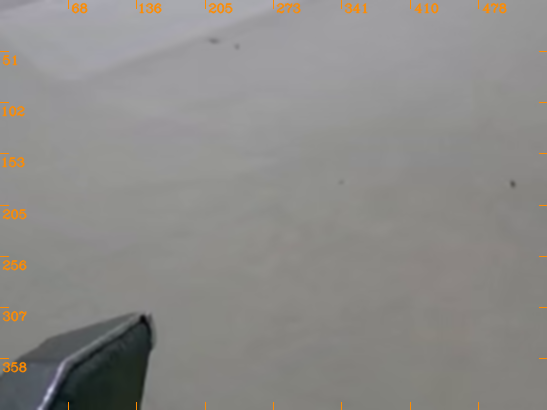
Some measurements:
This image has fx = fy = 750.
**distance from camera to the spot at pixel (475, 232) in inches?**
8.8 inches

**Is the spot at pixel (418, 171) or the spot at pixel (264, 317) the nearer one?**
the spot at pixel (264, 317)

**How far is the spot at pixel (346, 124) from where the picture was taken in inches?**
10.3 inches

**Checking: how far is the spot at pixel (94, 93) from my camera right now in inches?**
10.6 inches

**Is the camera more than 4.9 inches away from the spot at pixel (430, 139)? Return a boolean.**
true

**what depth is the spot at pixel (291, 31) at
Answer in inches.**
12.2 inches

